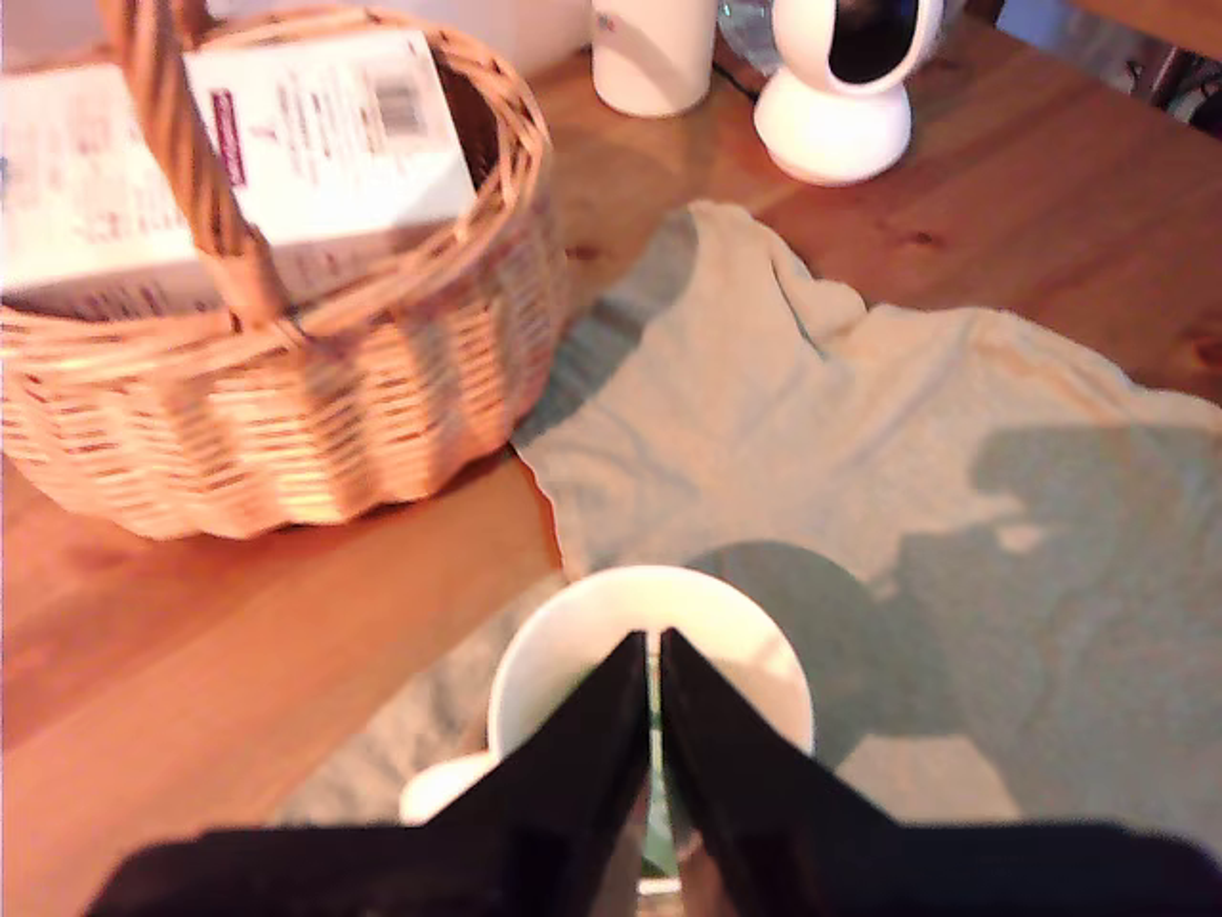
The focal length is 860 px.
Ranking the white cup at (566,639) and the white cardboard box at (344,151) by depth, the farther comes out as the white cardboard box.
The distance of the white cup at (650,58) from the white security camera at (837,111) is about 11 cm.
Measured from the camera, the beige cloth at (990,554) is 33 cm away.
